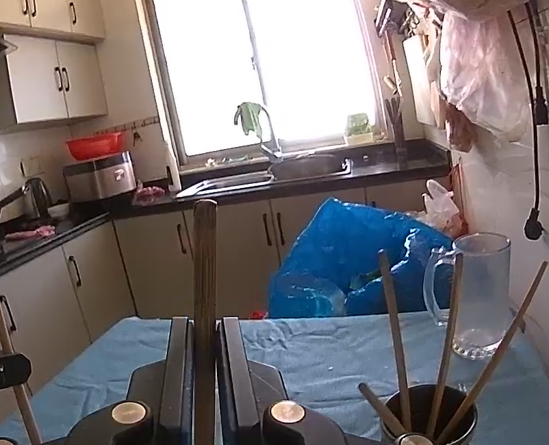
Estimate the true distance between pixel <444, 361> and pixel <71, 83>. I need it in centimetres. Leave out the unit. 213
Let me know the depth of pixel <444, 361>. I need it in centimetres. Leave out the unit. 32
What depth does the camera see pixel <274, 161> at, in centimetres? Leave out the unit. 181
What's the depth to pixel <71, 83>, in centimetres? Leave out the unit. 189
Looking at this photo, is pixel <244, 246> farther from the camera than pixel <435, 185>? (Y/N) Y
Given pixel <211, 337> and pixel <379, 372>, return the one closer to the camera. pixel <211, 337>
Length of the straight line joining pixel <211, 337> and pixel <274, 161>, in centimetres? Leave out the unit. 172
